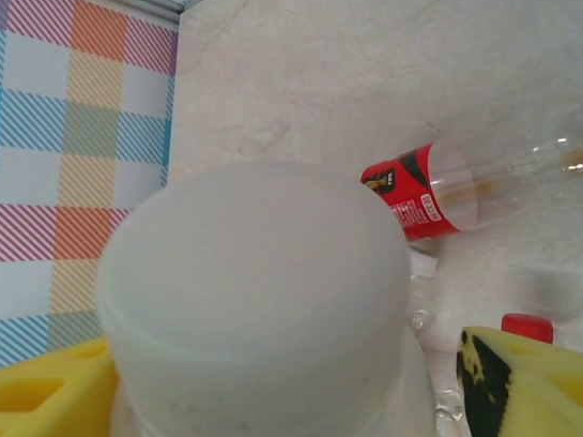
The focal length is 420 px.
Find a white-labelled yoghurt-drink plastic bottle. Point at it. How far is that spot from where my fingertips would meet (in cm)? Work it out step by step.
Where the fingertips would meet: at (304, 349), depth ~ 9.3 cm
White-labelled yoghurt-drink plastic bottle: at (251, 291), depth ~ 5.9 cm
Ahead = object depth - fingertip depth = 5.9 - 9.3 = -3.4 cm
Right of the fingertips ~ -0.8 cm
Down from the fingertips ~ -2.1 cm
Distance = sqrt(ahead**2 + right**2 + down**2) = sqrt((-3.4)**2 + (-0.8)**2 + (-2.1)**2) = 4.1 cm
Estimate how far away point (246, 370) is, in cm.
5.3
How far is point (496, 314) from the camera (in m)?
0.316
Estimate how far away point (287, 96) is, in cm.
51.7
